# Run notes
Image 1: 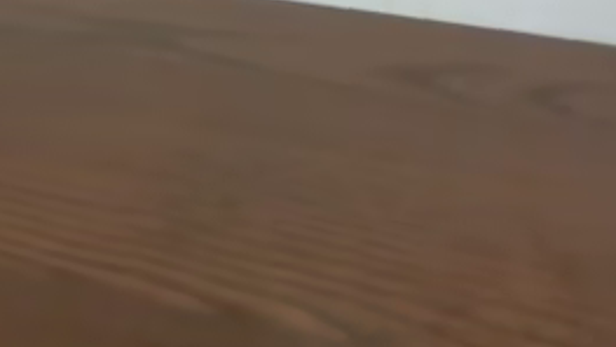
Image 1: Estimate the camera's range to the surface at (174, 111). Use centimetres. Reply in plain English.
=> The distance between the lens and the surface at (174, 111) is 46.9 cm.
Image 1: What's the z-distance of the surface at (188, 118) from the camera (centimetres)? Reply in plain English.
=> Seen from the camera, the surface at (188, 118) lies at a depth of 46.2 cm.
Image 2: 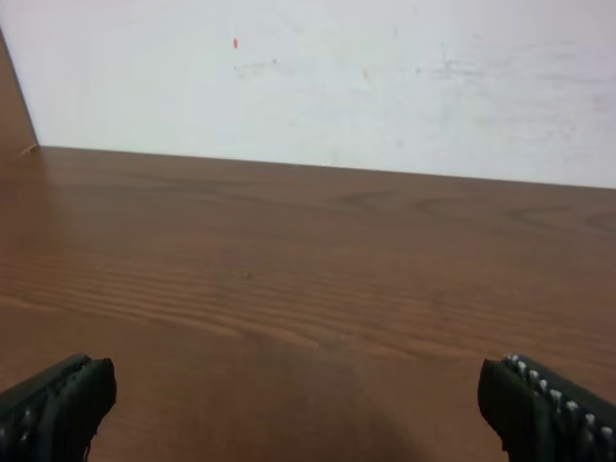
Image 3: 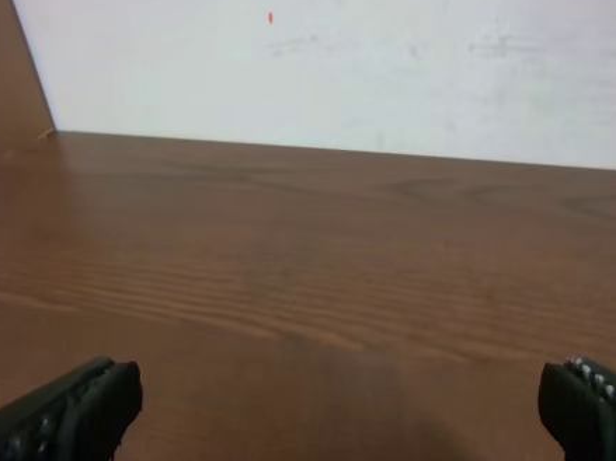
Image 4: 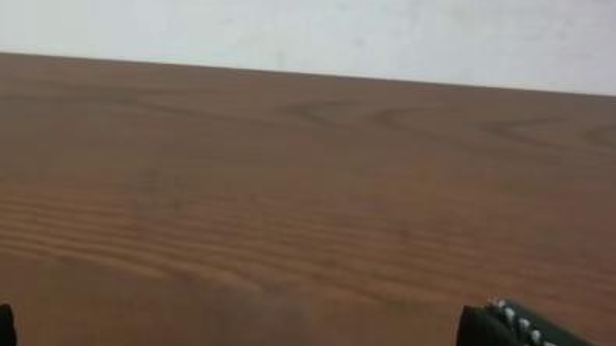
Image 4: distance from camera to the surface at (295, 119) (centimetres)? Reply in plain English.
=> Along the camera's viewing axis, the surface at (295, 119) is 51.8 cm out.
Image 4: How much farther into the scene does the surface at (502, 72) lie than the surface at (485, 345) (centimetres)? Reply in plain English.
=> Behind the surface at (485, 345), at a greater camera distance, sits the surface at (502, 72), by 50.3 cm.
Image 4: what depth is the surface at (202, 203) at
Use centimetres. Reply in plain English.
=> The distance from the camera to the surface at (202, 203) is 39.0 cm.
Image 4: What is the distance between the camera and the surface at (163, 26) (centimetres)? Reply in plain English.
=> The range from the camera to the surface at (163, 26) is 58.8 cm.
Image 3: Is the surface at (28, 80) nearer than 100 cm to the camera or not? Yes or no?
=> Yes
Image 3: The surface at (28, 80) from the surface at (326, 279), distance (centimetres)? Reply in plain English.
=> The actual distance between the surface at (28, 80) and the surface at (326, 279) is close to 53.9 cm.
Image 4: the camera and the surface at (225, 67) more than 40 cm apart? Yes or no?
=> Yes
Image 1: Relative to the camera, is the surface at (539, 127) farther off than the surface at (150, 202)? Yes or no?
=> Yes
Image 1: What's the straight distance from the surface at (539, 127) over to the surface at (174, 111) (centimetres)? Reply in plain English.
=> The Euclidean distance from the surface at (539, 127) to the surface at (174, 111) measures 22.9 cm.
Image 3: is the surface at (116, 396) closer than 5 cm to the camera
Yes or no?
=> No
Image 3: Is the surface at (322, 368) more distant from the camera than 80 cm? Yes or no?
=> No
